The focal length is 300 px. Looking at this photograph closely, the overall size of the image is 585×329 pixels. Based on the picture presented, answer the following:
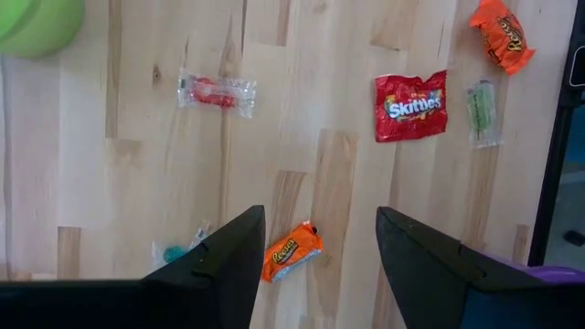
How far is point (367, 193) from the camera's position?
33.0 centimetres

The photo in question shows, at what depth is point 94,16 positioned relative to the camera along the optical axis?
11.20 inches

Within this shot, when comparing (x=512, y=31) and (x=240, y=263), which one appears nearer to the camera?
(x=240, y=263)

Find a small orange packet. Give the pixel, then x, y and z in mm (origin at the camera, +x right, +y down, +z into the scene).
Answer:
[291,251], at (-4, 90, 315)

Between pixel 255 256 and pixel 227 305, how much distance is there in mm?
24

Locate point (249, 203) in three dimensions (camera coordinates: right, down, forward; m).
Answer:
(-0.050, 0.039, 0.320)

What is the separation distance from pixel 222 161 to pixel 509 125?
0.325 meters

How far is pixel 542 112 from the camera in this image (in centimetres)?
33.7

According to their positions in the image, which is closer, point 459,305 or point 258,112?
point 459,305

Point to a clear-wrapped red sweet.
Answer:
[217, 91]

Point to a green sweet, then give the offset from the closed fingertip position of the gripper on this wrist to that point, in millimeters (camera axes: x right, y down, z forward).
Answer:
(482,112), offset (194, -78, 212)

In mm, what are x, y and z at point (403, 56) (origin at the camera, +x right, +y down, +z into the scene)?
(116, -119, 316)

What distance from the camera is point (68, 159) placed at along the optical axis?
0.298m

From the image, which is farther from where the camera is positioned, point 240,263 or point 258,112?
point 258,112

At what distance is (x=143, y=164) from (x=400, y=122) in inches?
10.70

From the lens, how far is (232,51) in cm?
30.0

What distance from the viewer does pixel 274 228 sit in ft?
1.068

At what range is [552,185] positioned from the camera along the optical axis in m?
0.346

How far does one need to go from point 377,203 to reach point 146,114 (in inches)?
10.38

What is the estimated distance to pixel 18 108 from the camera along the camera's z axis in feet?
0.944
